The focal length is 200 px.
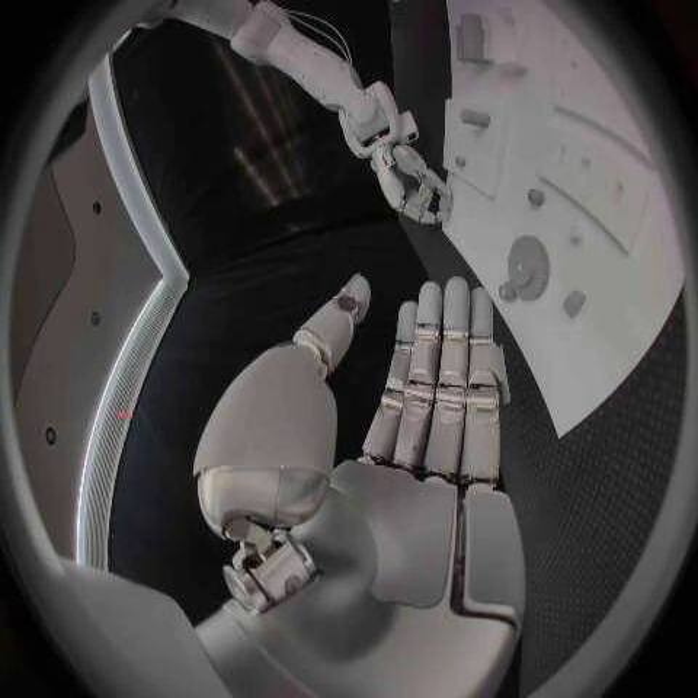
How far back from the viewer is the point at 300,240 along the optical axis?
1364 millimetres

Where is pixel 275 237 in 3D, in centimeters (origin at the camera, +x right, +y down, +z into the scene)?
(-57.9, -67.0, 133.7)

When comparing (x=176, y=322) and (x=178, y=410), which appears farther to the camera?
(x=176, y=322)

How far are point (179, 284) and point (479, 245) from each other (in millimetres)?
1748

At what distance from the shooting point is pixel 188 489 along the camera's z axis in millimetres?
496

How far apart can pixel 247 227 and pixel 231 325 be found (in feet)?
2.254

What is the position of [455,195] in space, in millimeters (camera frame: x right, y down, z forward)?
(188, -225, 294)

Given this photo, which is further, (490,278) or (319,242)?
(319,242)

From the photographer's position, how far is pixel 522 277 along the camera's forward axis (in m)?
0.169

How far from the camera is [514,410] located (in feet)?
0.799

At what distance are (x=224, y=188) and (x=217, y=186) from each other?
0.172ft

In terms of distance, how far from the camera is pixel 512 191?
16.4 centimetres

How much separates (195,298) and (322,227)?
1.011 meters

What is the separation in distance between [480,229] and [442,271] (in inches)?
7.82

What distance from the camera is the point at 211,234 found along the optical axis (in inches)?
45.29

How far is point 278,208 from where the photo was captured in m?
1.196

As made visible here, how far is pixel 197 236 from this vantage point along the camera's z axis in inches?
43.61

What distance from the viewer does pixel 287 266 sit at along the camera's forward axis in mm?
1171

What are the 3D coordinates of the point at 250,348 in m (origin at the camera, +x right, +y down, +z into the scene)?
(-0.459, -0.004, 0.828)

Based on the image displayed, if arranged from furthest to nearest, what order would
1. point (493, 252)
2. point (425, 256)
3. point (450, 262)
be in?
point (425, 256) > point (450, 262) > point (493, 252)

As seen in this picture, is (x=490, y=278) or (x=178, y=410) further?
(x=178, y=410)

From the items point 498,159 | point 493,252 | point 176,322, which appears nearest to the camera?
point 498,159

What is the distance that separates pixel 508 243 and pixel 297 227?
1.424 meters
